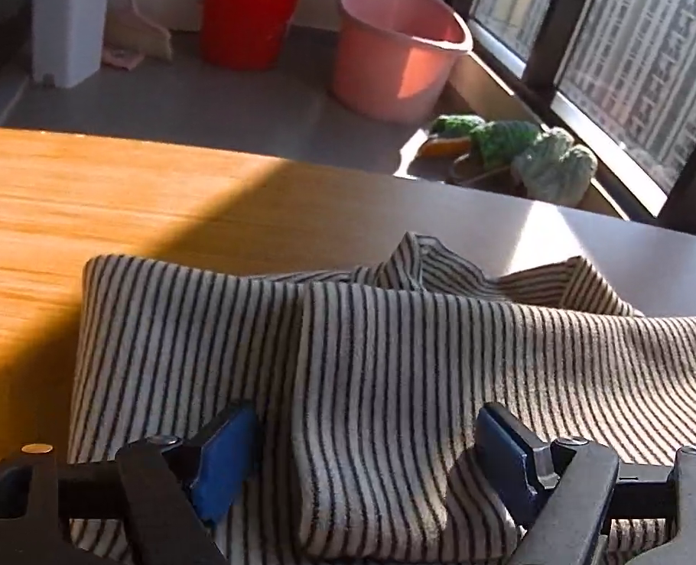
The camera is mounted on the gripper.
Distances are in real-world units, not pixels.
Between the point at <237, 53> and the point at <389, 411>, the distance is 174.4 cm.
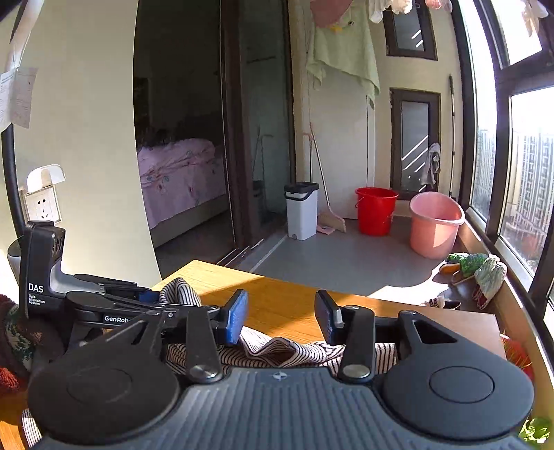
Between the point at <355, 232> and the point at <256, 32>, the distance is 182.6 cm.
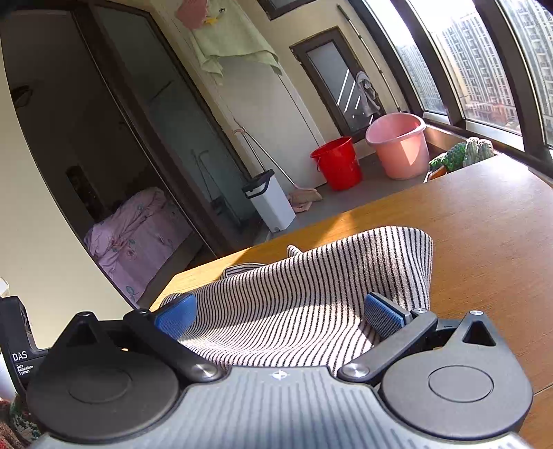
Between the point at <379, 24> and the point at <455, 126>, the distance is 101.7 cm.
